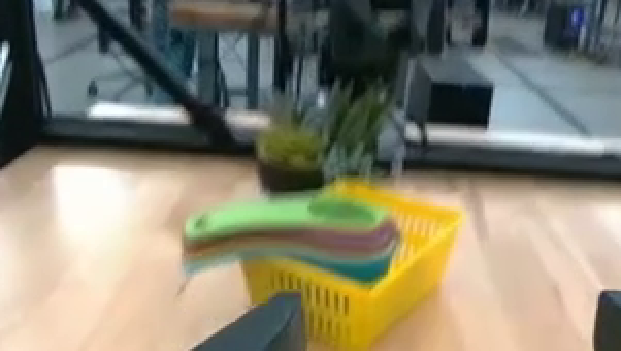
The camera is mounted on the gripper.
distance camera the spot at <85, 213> 24.4 inches.
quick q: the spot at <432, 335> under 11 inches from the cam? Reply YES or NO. NO.
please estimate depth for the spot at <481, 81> 96.5 inches.
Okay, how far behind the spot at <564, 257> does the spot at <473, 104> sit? 70.8 inches.
